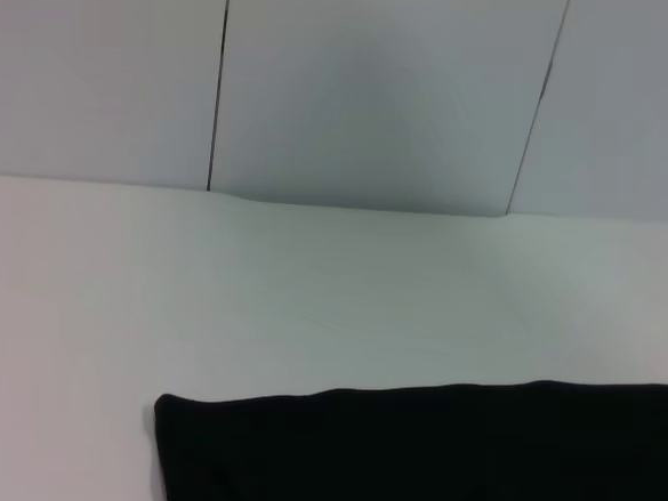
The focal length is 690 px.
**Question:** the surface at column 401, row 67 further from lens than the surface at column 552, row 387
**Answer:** yes

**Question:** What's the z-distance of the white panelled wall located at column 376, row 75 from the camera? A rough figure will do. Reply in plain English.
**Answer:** About 73 centimeters.

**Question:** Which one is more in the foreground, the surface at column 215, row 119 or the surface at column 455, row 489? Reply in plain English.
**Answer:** The surface at column 455, row 489 is closest.

